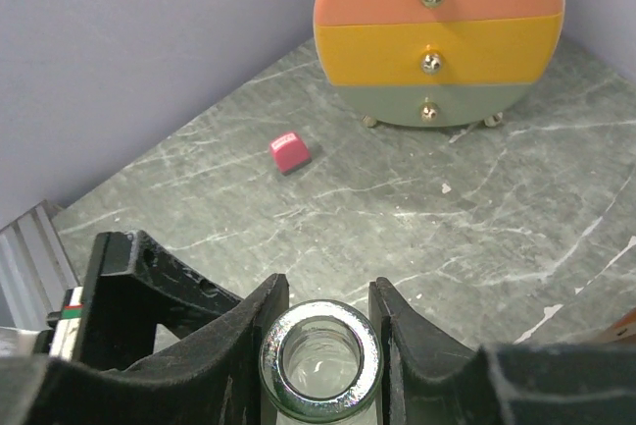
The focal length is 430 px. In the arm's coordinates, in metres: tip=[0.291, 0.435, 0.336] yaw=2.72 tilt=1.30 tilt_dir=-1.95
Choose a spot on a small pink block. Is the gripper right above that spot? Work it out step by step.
Small pink block: at (288, 149)
Where the gripper would land: (390, 380)
Offset right in the image ≈ -0.109 m
Offset up in the image ≈ 0.262 m
Image right, in the arm's axes = (cos(yaw), sin(yaw)) = (cos(2.72), sin(2.72)) = (-0.912, 0.409)
Image up, in the arm's axes = (-sin(yaw), cos(yaw)) = (-0.409, -0.912)
Move = offset right · image right + offset up · image up = -0.109 · (-0.912, 0.409) + 0.262 · (-0.409, -0.912) = (-0.008, -0.284) m
New position = tip + move = (0.291, 0.435) + (-0.008, -0.284) = (0.283, 0.151) m
Distance to move = √((-0.008)² + (-0.284)²) = 0.284 m
Lined up (within 0.02 m)? 0.284 ≥ 0.02, so no
